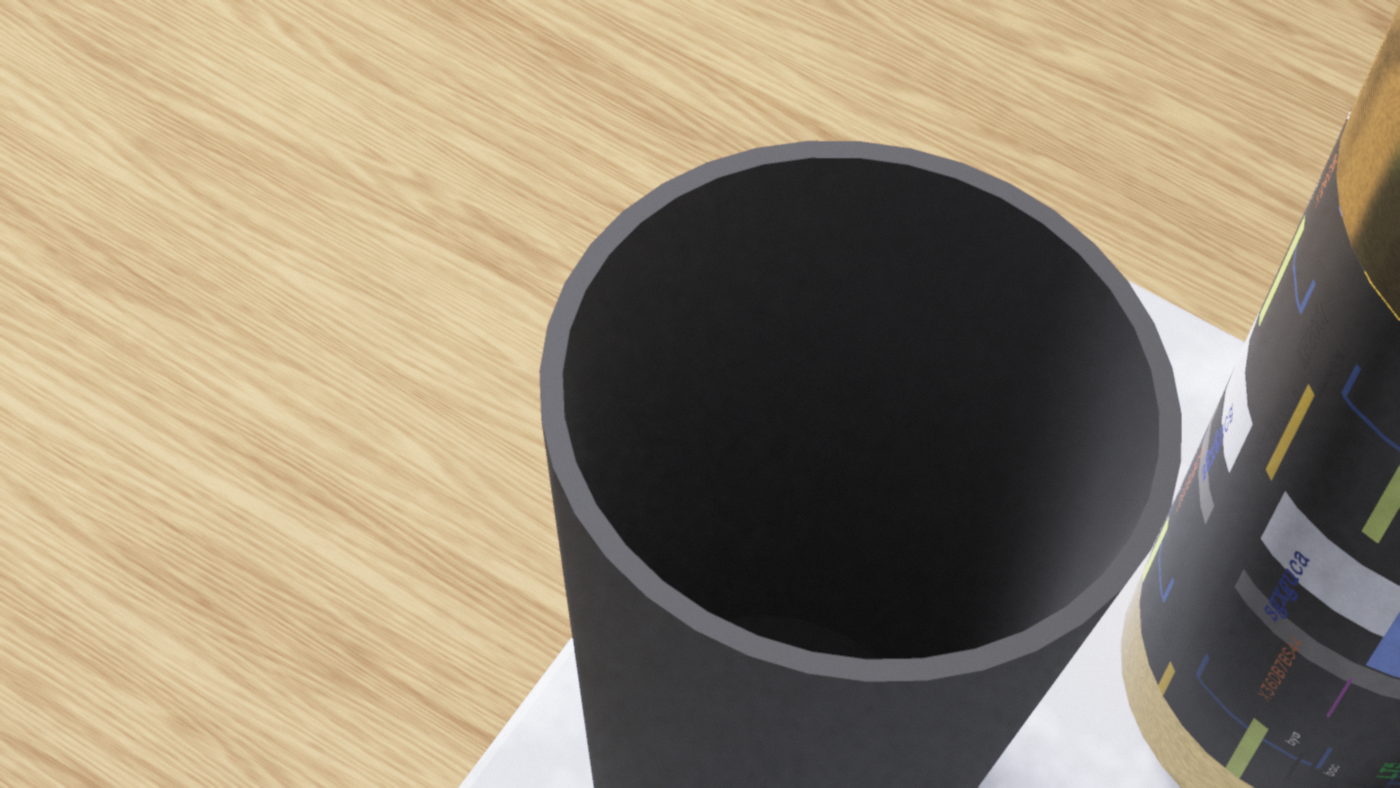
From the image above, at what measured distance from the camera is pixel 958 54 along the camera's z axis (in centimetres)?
152.6

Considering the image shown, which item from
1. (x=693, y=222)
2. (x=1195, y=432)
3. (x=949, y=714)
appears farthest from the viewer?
(x=1195, y=432)

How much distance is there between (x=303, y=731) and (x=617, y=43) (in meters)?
0.463

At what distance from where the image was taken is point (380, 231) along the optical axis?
1.421 meters

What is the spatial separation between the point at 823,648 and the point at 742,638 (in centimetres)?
12.5

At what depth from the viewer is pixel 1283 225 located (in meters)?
1.477

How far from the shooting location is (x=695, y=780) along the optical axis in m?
0.366

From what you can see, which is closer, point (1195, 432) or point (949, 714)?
point (949, 714)

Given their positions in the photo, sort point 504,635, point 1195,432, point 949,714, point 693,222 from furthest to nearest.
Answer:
point 504,635, point 1195,432, point 693,222, point 949,714

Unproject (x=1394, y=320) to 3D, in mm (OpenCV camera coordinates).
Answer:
(88, -9, 334)

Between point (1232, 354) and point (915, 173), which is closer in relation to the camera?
point (915, 173)

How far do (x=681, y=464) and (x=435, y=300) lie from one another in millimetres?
1005

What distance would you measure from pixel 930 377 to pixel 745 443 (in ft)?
0.109

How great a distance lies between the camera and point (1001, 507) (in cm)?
39.6

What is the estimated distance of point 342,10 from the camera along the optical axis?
1.505 meters

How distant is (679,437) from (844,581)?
5.1 centimetres

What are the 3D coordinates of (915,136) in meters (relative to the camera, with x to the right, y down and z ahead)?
(0.121, -0.145, 1.489)

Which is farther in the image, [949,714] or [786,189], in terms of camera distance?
[786,189]

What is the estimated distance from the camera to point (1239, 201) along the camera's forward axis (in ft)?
4.867

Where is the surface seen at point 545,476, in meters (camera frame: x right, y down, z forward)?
(-0.079, 0.042, 1.344)

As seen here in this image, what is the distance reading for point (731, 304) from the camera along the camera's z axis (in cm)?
38.2

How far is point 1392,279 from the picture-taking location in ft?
1.089

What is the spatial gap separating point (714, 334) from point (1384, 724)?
11.6cm
